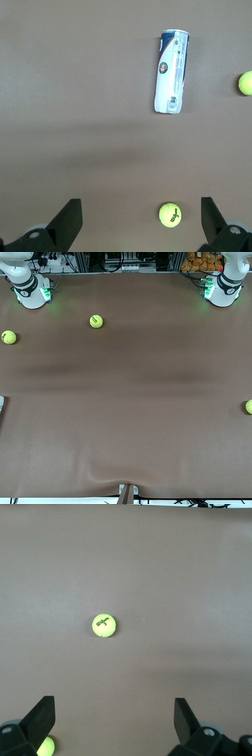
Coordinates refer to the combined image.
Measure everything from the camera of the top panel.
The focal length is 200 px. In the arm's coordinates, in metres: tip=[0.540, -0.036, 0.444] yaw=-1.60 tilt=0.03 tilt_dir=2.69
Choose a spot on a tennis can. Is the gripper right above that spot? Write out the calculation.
Tennis can: at (172, 71)
Where the gripper would land: (152, 125)
Offset right in the picture ≈ 0.056 m
Offset up in the picture ≈ 0.147 m
Picture right, in the arm's axes = (cos(yaw), sin(yaw)) = (cos(-1.60), sin(-1.60)) = (-0.029, -1.000)
Picture up, in the arm's axes = (-sin(yaw), cos(yaw)) = (1.000, -0.029)
Move = offset right × picture right + offset up × picture up = 0.056 × (-0.029, -1.000) + 0.147 × (1.000, -0.029) = (0.145, -0.060) m
New position = tip + move = (0.540, -0.036) + (0.145, -0.060) = (0.685, -0.096) m
Distance to move = √(0.145² + (-0.060)²) = 0.157 m
Lined up (within 0.02 m)? 0.157 ≥ 0.02, so no
